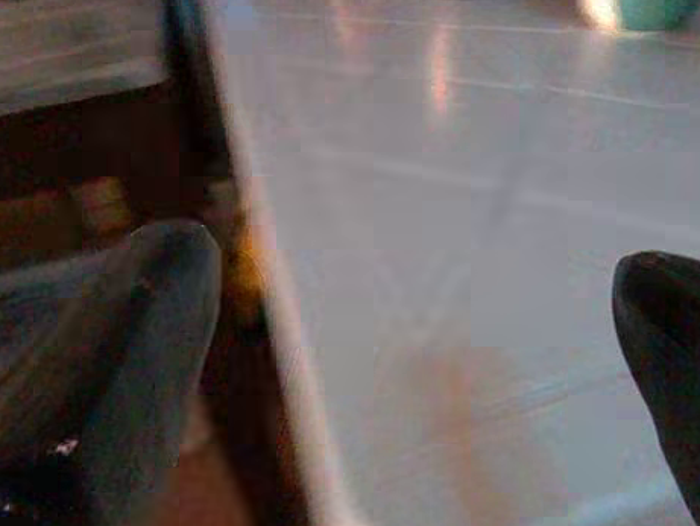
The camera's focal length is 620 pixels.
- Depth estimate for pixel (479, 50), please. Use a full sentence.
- Pixel (479, 50) is at a depth of 0.356 m.
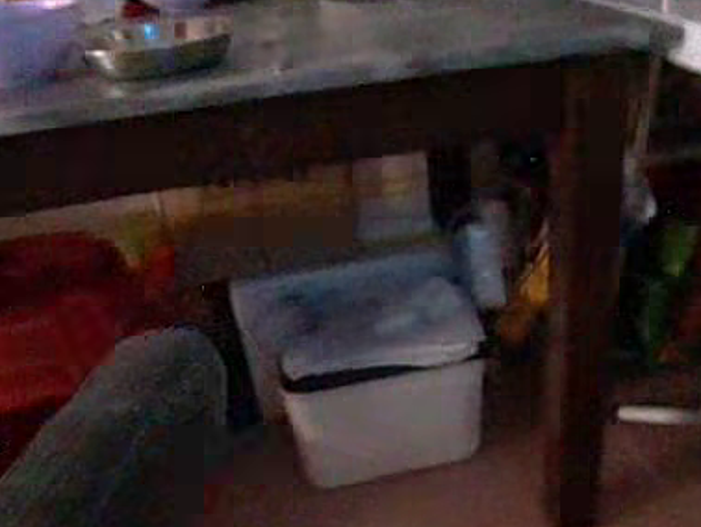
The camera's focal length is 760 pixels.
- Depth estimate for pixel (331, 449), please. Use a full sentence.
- Pixel (331, 449) is at a depth of 1.171 m.
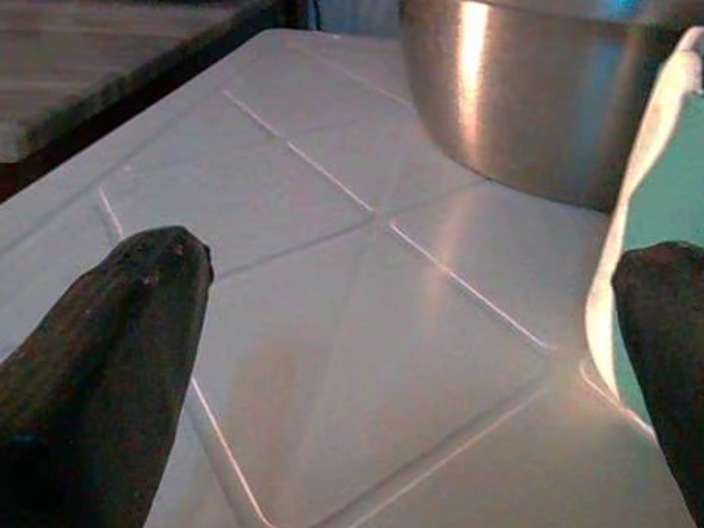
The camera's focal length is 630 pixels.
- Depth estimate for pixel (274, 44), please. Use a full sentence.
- Pixel (274, 44) is at a depth of 0.527 m.
